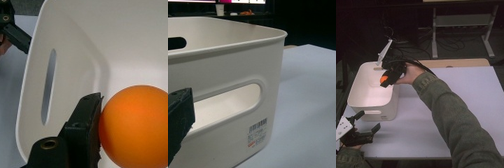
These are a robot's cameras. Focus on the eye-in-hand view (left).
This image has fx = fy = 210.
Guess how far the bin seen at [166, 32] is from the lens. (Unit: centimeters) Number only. 25.7
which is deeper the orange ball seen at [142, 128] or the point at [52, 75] point at [52, 75]
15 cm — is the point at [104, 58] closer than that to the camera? no
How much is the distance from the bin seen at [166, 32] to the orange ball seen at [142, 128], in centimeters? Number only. 22.4
